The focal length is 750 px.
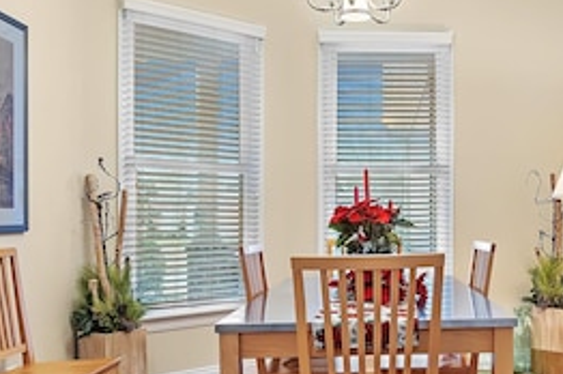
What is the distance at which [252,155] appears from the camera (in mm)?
5037

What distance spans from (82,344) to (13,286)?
2.47 ft

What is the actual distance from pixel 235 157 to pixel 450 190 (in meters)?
1.49

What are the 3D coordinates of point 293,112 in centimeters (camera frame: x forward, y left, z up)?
(513, -10, 50)

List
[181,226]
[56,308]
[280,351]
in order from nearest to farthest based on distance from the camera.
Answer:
[280,351], [56,308], [181,226]

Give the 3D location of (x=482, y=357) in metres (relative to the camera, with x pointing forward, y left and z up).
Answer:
(4.73, -1.30, -1.10)

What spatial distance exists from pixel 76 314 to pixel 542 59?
11.2ft

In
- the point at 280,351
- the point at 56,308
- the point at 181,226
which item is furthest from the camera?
the point at 181,226

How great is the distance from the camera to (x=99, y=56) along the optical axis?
4.52 metres

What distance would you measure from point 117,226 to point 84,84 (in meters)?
0.82

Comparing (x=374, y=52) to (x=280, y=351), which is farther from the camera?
(x=374, y=52)

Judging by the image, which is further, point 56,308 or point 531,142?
point 531,142

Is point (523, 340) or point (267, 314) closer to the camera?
point (267, 314)

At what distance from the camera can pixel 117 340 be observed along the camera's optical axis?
4038 mm

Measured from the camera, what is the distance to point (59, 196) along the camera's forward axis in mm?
4136

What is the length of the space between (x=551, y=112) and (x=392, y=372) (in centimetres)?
342

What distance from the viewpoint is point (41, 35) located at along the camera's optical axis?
3.98 metres

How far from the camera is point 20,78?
12.1 ft

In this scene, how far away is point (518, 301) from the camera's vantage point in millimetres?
5062

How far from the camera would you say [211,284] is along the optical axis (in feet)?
16.2

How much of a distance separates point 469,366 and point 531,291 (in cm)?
208

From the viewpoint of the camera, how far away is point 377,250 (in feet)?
9.18

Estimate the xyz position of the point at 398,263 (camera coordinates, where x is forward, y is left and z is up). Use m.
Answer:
(2.09, -0.33, -0.21)
